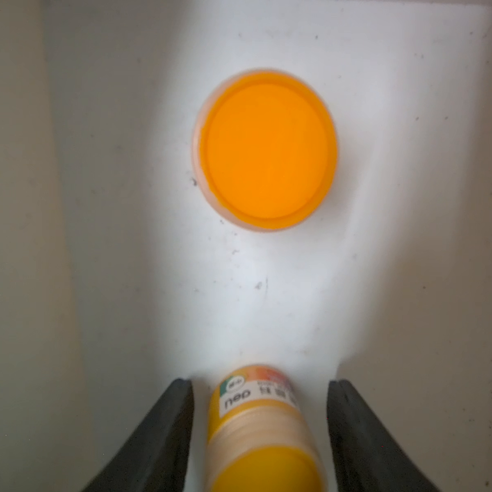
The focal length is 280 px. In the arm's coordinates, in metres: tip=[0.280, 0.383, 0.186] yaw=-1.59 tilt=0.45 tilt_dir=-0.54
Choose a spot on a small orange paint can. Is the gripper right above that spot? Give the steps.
Small orange paint can: at (265, 147)
Going straight down, the gripper lands at: (251, 399)
Offset right in the picture ~ -0.002 m
Offset up in the picture ~ 0.074 m
Picture right, in the arm's axes = (cos(yaw), sin(yaw)) = (cos(-1.59), sin(-1.59)) = (-0.019, -1.000)
Picture up, in the arm's axes = (-sin(yaw), cos(yaw)) = (1.000, -0.019)
Move = offset right * picture right + offset up * picture up = -0.002 * (-0.019, -1.000) + 0.074 * (1.000, -0.019) = (0.074, 0.001) m
New position = tip + move = (0.280, 0.383) + (0.074, 0.001) = (0.354, 0.384) m
Distance to move = sqrt(0.074**2 + 0.001**2) = 0.074 m
Lined up (within 0.02 m)? 0.074 >= 0.02, so no
